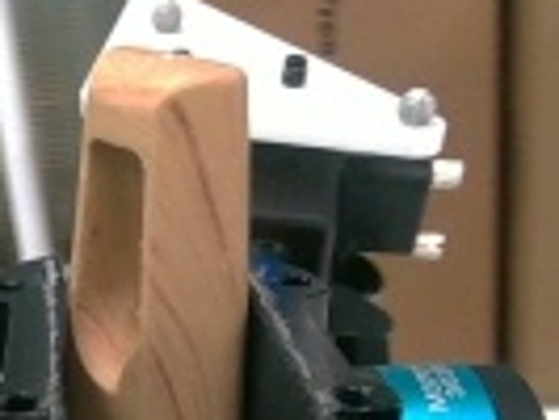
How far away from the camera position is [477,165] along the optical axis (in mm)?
1783

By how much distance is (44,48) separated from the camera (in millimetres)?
2368

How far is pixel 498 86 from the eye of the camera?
1.765 meters

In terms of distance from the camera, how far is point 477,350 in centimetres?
184.1

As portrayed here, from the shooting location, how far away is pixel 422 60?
5.725 ft

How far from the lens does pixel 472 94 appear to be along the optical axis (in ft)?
5.768

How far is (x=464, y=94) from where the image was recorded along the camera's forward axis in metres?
1.759

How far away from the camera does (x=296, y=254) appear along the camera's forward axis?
0.182 m

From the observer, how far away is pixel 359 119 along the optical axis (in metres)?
0.175
